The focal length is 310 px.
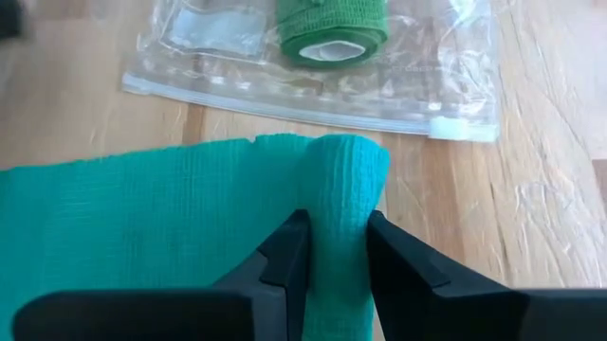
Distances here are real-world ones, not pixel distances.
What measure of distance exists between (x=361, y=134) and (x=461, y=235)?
0.053 m

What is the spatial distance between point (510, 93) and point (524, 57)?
0.77 inches

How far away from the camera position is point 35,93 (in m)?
0.125

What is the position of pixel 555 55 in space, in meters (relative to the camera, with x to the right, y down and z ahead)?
(0.104, -0.049, 0.130)

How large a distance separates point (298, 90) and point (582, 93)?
0.116 metres

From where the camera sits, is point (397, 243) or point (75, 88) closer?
point (397, 243)

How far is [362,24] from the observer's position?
125mm

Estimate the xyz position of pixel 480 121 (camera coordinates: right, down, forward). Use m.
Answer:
(0.068, -0.020, 0.122)

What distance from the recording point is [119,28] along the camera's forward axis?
13.2 cm

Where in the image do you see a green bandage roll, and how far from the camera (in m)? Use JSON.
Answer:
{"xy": [331, 27], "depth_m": 0.124}

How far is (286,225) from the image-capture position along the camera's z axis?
0.303ft

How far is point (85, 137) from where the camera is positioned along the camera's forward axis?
0.121m

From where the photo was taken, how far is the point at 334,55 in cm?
12.8

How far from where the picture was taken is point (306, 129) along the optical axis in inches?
4.81

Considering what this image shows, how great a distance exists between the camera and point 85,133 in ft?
0.399

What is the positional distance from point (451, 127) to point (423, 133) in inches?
0.46
